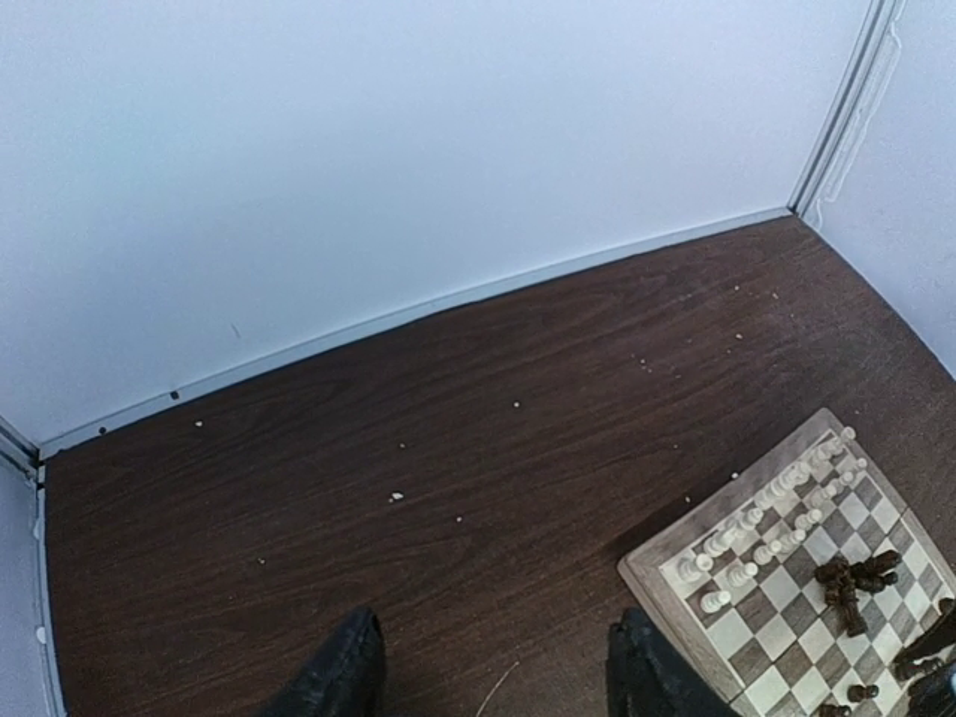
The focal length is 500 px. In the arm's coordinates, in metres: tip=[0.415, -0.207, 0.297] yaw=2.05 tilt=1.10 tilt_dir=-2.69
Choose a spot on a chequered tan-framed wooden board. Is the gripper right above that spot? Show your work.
Chequered tan-framed wooden board: pixel (774, 653)
Spot straight below the gripper: (476, 692)
Offset right in the image ≈ 0.230 m
Offset up in the image ≈ 0.008 m
Image right, in the arm's axes = (cos(yaw), sin(yaw)) = (cos(2.05), sin(2.05)) = (-0.461, 0.887)
Image up, in the arm's axes = (-sin(yaw), cos(yaw)) = (-0.887, -0.461)
Move = offset right × image right + offset up × image up = 0.230 × (-0.461, 0.887) + 0.008 × (-0.887, -0.461) = (-0.113, 0.200) m
New position = tip + move = (0.415, -0.207) + (-0.113, 0.200) = (0.302, -0.007) m
Distance to move = √((-0.113)² + 0.200²) = 0.230 m
Lined up (within 0.02 m)? 0.230 ≥ 0.02, so no
